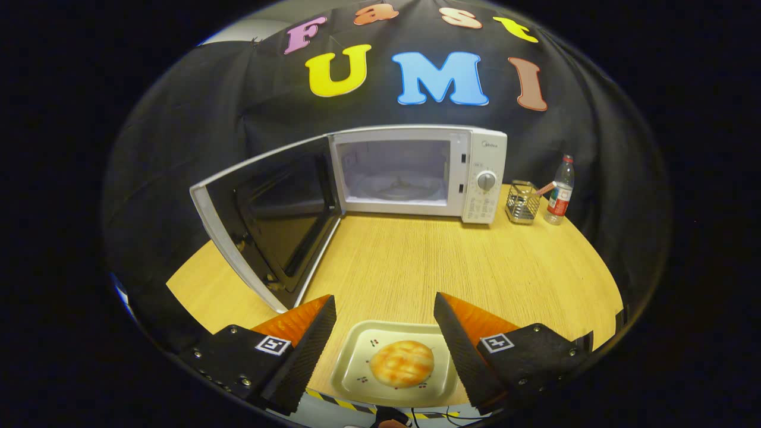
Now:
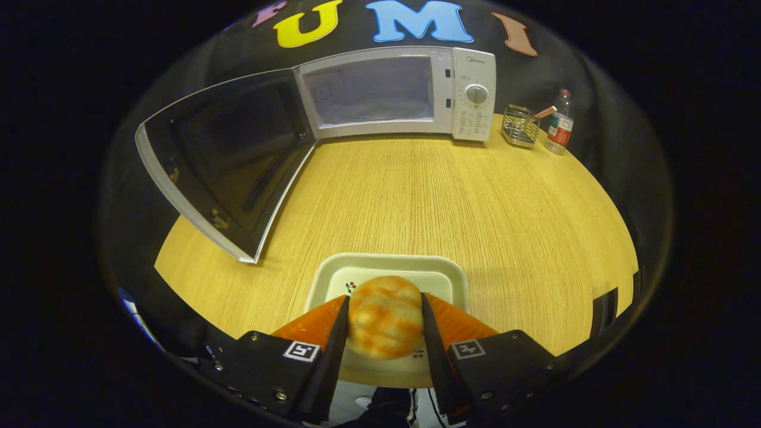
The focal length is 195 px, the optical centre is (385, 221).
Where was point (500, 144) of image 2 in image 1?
[503, 223]
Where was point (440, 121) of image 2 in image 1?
[452, 205]
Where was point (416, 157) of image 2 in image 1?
[429, 240]
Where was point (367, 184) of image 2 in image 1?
[388, 263]
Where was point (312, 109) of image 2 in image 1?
[341, 180]
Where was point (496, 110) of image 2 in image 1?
[502, 187]
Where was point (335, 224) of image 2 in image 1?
[360, 295]
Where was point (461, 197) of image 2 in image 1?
[463, 277]
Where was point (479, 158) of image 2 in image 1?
[482, 240]
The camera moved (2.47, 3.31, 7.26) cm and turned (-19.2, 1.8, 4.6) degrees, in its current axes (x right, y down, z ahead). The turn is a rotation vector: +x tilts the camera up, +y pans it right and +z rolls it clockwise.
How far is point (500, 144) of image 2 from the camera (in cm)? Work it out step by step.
Same point in image 1: (503, 223)
Lens distortion: too large to triangulate
Depth by eye ≈ 35.1 cm
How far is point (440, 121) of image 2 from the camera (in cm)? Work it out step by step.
Same point in image 1: (452, 205)
Lens distortion: too large to triangulate
Depth by eye ≈ 32.9 cm
